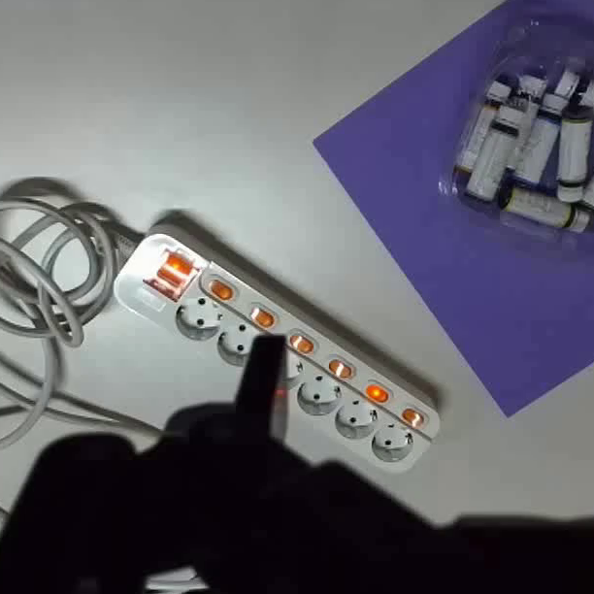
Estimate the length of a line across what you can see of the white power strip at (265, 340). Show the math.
Physical size ≈ 31.3 cm
Opposite edges: (135, 251), (424, 450)
Size in the image = √((424 - 135)² + (450 - 251)²) = 351 px
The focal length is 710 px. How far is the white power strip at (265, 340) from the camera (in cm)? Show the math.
Depth = focal length · physical size / size in the image = 710 · 31.3 / 351 = 63.3 cm
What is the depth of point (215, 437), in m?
0.113
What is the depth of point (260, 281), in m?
0.632
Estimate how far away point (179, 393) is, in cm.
66.0
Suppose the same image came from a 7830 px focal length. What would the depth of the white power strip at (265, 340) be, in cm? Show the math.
Depth = focal length · physical size / size in the image = 7830 · 31.3 / 351 = 698.2 cm
